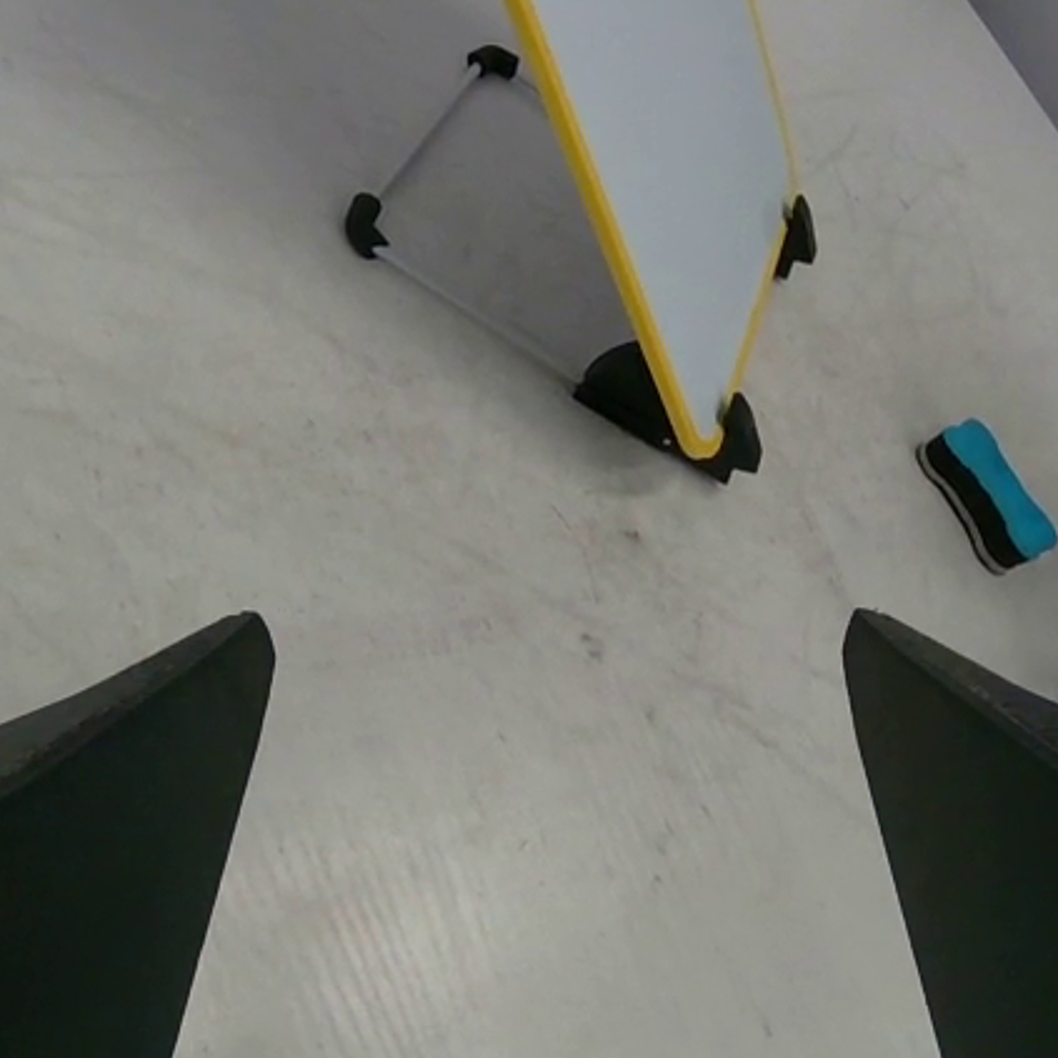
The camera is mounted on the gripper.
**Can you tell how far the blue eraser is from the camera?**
45.9 cm

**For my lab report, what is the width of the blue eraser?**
3.3 cm

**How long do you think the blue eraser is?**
7.1 cm

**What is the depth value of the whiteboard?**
31.5 cm

